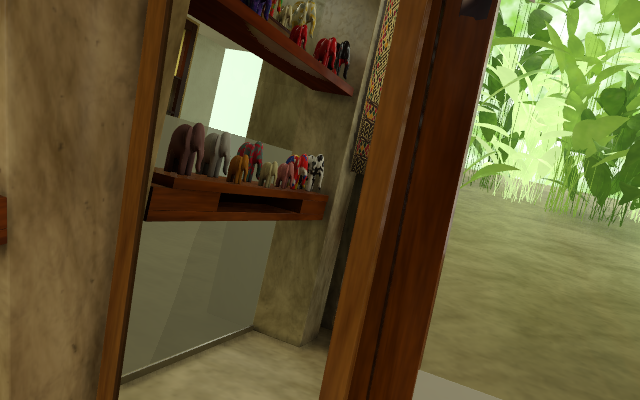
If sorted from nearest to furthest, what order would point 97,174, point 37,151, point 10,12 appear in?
point 10,12 → point 37,151 → point 97,174

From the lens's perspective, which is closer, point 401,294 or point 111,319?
point 401,294

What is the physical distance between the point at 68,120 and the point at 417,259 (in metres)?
0.738

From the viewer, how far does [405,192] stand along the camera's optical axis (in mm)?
990

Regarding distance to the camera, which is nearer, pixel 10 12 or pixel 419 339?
pixel 10 12

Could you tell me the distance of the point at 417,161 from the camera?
0.969 metres

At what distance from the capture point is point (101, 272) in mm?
1193

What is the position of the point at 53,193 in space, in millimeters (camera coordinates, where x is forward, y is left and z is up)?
(1022, 529, 13)

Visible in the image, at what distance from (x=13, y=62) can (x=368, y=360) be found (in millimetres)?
876

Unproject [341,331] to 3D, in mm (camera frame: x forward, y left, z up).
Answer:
(890, -37, -227)

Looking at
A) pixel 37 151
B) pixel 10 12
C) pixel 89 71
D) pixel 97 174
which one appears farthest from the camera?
pixel 97 174

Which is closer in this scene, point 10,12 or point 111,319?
point 10,12

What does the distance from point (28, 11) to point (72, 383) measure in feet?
2.663

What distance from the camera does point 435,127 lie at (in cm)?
94.4

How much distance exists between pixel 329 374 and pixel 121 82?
2.451ft

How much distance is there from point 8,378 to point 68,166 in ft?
1.444

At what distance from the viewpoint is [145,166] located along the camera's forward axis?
3.401ft

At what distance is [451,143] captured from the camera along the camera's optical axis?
3.076 ft

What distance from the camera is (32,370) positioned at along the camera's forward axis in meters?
1.077

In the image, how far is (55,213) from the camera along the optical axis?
1.038 m

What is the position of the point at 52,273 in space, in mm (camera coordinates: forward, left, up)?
(1066, 554, -152)

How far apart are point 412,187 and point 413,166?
44mm

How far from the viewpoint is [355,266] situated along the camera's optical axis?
2.860 feet
